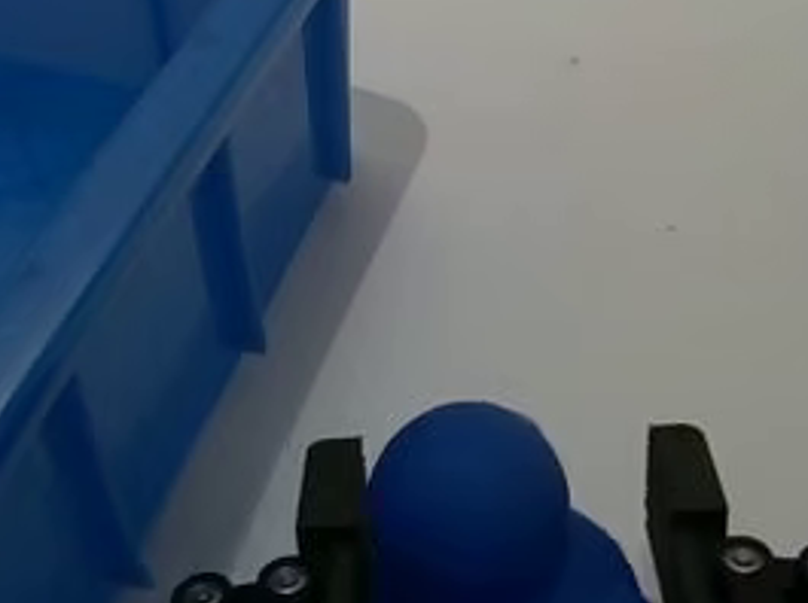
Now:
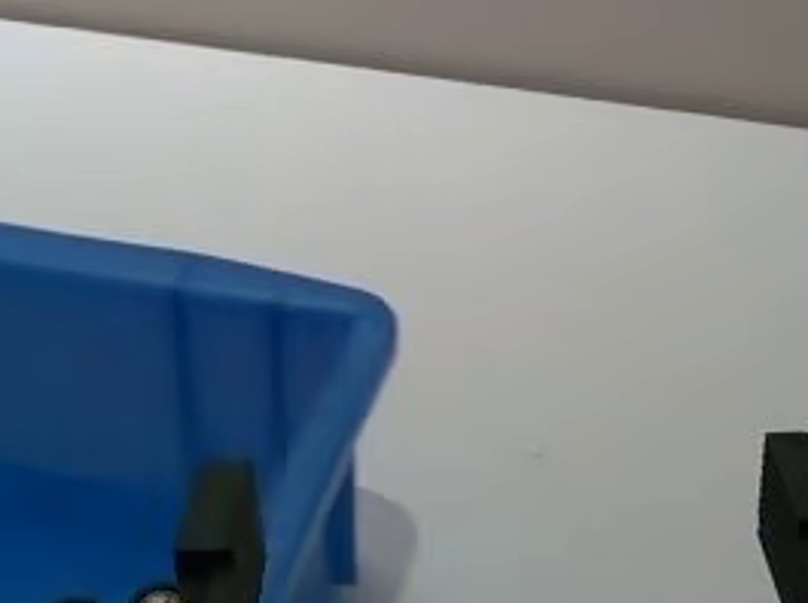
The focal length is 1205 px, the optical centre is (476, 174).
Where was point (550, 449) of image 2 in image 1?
[587, 60]
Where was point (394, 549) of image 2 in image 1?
[398, 147]
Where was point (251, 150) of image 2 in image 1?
out of view
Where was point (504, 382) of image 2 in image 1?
out of view
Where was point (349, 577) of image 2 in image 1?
[341, 169]
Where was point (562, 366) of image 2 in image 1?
out of view
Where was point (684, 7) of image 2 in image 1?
out of view
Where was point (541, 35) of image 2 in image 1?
out of view
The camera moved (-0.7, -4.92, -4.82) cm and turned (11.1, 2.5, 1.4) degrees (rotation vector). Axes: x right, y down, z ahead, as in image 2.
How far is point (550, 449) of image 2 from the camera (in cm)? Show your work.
In image 1: (587, 60)
Lens distortion: small
Without the rotation = (587, 60) rotated by (-11.1, -2.5, -1.4) degrees = (534, 292)
Shift in y = 292 - 449 = -157 px
Pixels from centre = 292 - 174 = 118 px
Depth = (focal length × move down - pixels from centre × move ahead) / shift = (1205 × (-4.92) - 118 × (-4.82)) / (-157) = (-5928.6 - (-568.76)) / (-157) = -5359.84 / (-157) = 34.1 cm
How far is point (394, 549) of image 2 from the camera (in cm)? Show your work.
In image 1: (398, 147)
Lens distortion: small
Without the rotation = (398, 147) rotated by (-11.1, -2.5, -1.4) degrees = (346, 385)
Shift in y = 385 - 549 = -164 px
Pixels from centre = 385 - 174 = 211 px
Depth = (focal length × move down - pixels from centre × move ahead) / shift = (1205 × (-4.92) - 211 × (-4.82)) / (-164) = (-5928.6 - (-1017.02)) / (-164) = -4911.58 / (-164) = 29.9 cm
